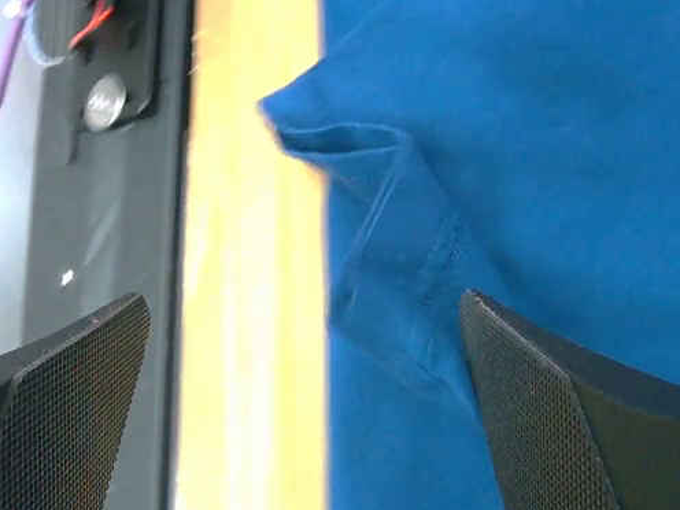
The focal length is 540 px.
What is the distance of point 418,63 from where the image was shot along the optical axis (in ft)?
0.604

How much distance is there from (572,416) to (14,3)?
0.416 metres

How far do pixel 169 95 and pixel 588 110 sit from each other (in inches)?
7.86

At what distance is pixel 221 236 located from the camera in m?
0.246

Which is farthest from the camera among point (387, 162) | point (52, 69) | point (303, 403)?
point (52, 69)

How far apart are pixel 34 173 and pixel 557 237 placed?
31.1 cm

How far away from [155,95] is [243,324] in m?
0.132

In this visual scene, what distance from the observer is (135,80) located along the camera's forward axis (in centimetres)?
27.8

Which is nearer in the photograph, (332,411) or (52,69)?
(332,411)

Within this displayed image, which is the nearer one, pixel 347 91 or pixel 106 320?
pixel 106 320

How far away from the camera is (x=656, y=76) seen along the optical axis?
0.152 metres

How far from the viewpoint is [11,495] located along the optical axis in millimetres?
84

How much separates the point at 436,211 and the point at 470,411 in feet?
0.205

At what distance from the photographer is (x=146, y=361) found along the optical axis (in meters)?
0.266

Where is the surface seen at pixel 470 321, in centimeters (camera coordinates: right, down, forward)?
(3.3, 1.7, 13.9)

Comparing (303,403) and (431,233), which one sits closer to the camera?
(431,233)

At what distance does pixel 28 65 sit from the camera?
1.143 ft

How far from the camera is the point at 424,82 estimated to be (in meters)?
0.184

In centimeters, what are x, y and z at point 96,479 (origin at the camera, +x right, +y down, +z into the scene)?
(-5.2, 4.8, 11.5)

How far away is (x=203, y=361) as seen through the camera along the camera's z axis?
24.6 cm

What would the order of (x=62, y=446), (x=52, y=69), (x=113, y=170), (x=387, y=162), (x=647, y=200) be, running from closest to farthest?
(x=62, y=446) < (x=647, y=200) < (x=387, y=162) < (x=113, y=170) < (x=52, y=69)

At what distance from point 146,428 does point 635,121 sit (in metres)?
0.243

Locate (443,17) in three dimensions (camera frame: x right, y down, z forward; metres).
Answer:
(0.035, -0.080, 0.177)
